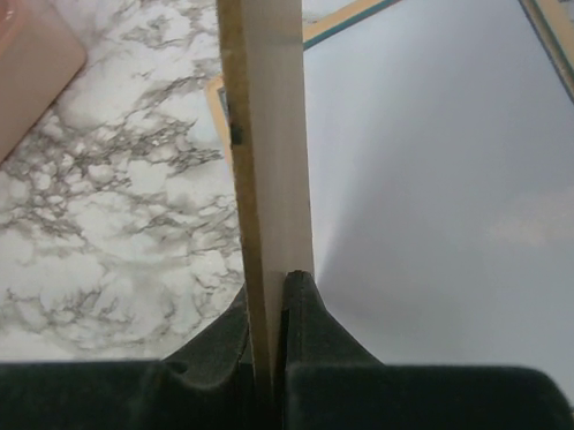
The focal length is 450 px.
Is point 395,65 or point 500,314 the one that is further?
point 395,65

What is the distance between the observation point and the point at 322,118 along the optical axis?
1.527 ft

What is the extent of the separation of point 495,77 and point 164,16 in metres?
0.384

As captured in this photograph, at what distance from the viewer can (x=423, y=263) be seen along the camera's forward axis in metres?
0.414

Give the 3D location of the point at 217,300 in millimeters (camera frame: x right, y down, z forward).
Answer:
(-74, 91, 482)

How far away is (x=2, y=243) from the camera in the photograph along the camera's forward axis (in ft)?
1.962

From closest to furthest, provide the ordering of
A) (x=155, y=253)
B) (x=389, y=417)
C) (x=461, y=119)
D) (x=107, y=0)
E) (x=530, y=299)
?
(x=389, y=417) → (x=530, y=299) → (x=461, y=119) → (x=155, y=253) → (x=107, y=0)

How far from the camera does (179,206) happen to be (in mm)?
511

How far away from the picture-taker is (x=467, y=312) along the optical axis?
397 mm

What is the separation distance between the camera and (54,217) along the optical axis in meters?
0.573

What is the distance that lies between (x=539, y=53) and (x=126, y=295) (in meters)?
0.492

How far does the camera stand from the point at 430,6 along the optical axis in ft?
1.442

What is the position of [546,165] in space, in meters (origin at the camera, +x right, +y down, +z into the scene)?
(0.228, -0.043, 0.388)

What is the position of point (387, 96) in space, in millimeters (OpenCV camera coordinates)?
(99, -117, 444)

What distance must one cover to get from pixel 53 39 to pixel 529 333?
0.578 m

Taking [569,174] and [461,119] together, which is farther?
[461,119]

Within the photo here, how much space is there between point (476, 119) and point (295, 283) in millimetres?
351

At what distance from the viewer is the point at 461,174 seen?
411 millimetres

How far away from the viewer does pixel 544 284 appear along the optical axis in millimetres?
378

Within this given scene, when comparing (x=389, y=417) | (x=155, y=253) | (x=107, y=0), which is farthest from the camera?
(x=107, y=0)

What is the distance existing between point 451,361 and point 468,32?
0.306 m

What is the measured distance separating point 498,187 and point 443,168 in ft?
0.168
